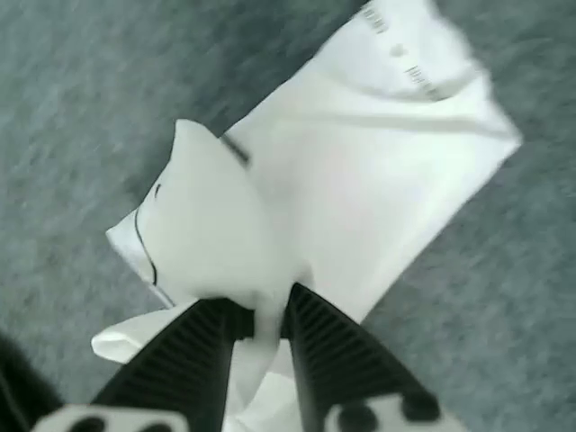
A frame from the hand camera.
How far from the camera would you say the soft white cotton shirt near 378,172 is? Tell me briefly.
Close to 20.5 centimetres.

10 centimetres — is the surface at 76,231 closer than that to the camera?
No

What distance is the surface at 58,62 from the camera at? Tell me briefly.
22.1 centimetres or so.

